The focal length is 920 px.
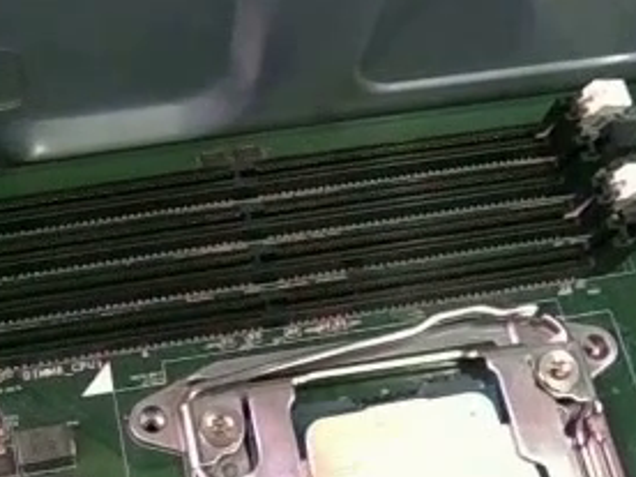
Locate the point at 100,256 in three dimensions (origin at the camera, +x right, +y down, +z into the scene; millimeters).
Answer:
(-45, 4, 188)

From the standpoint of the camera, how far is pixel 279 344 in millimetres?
189

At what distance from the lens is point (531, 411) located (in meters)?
0.19

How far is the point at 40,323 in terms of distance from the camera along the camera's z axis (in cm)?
17.9

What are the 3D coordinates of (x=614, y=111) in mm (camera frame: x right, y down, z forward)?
(61, -26, 211)

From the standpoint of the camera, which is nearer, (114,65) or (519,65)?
(114,65)

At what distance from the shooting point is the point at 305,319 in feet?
0.63

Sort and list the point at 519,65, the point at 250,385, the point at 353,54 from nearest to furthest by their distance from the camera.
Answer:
1. the point at 250,385
2. the point at 353,54
3. the point at 519,65

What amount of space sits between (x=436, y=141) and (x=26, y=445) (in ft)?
0.37

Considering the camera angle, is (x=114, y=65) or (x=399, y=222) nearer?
(x=114, y=65)

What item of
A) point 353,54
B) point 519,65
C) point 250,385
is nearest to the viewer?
point 250,385

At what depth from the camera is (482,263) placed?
0.20 meters

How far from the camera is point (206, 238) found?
0.19 metres

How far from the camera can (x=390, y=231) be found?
0.667ft

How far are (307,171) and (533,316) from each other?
2.22 inches

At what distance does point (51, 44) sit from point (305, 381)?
81mm

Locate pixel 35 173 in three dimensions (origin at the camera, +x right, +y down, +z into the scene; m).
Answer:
(-0.061, -0.014, 0.196)

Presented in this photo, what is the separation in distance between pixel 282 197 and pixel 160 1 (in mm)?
50

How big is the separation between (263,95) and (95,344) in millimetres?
66

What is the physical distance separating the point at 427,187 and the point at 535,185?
0.02m

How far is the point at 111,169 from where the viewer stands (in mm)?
200

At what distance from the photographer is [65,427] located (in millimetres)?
166
